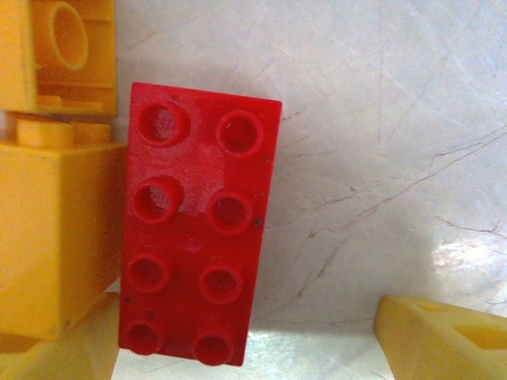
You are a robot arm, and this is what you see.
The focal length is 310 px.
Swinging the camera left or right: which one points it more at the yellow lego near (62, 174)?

left

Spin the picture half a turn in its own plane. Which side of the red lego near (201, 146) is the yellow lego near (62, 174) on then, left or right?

right

